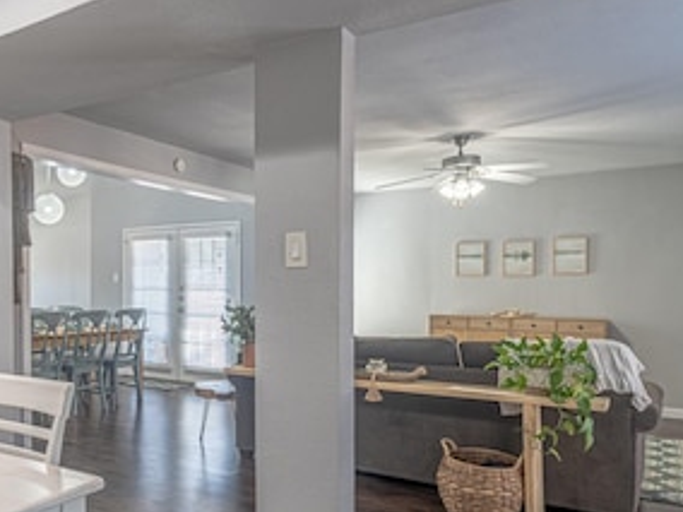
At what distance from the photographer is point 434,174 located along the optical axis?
6264 mm

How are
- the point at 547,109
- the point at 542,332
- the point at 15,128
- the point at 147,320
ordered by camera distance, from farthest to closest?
the point at 147,320
the point at 542,332
the point at 547,109
the point at 15,128

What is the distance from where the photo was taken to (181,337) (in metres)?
8.10

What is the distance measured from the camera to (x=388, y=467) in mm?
4165

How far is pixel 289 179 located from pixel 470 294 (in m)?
5.41

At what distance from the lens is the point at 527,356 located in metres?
3.58

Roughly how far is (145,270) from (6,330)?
17.2 ft

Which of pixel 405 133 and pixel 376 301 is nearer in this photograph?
pixel 405 133

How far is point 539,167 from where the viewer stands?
260 inches

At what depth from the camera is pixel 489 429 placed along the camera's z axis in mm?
3880

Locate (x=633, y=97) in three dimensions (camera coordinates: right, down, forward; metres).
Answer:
(1.62, -0.89, 4.65)

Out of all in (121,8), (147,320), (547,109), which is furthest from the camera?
(147,320)

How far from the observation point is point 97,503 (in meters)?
3.38

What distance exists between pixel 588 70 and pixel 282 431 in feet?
8.78

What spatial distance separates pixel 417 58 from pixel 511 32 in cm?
44

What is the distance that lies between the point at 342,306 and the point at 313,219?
32cm

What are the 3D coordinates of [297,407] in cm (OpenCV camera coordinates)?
(-17, 55, 241)

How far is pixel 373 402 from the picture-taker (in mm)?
4103

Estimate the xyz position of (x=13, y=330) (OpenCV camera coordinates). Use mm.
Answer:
(-1770, 393, 3325)

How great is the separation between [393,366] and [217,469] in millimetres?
1309

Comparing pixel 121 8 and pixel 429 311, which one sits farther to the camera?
pixel 429 311

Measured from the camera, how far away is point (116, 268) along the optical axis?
28.2 ft

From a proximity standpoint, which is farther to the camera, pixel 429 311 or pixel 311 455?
pixel 429 311
